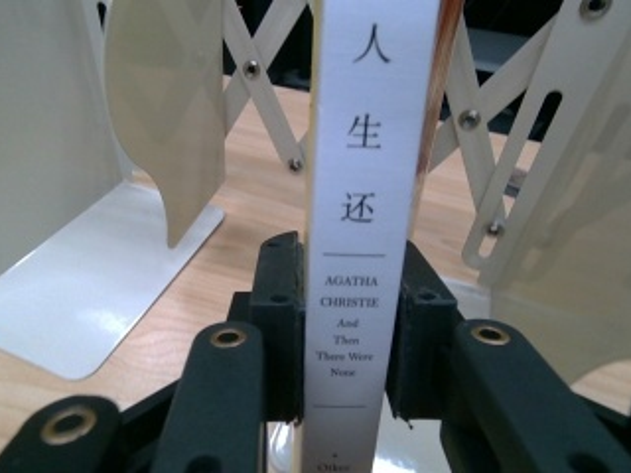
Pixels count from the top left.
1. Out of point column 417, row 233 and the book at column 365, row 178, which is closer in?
book at column 365, row 178
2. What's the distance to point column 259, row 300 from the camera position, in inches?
3.0
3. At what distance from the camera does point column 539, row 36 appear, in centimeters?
17.2
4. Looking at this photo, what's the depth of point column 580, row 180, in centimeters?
19.7
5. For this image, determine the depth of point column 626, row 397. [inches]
8.1
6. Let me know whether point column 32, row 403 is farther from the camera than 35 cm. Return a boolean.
False
